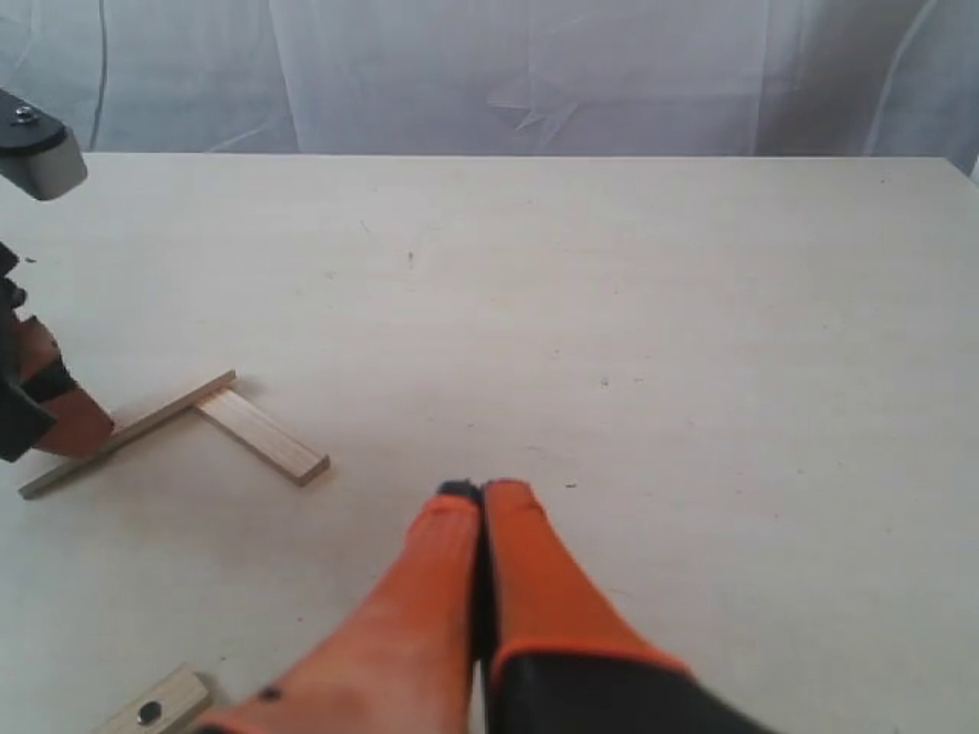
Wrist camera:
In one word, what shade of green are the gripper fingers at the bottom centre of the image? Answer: Orange
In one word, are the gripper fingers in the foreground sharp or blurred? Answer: Blurred
Give the two-axis move, ignoring depth, that centers the gripper on the holed stick at (153,707). Answer in meters. No need to be exact. Answer: 0.12 m left, 0.15 m down
What is the forward (approach-axis) distance from the jaw tips to the holed stick at (153,707)? Answer in meters. No need to be exact. Answer: 0.11 m
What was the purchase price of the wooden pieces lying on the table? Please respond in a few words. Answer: Cannot be determined from the photo.
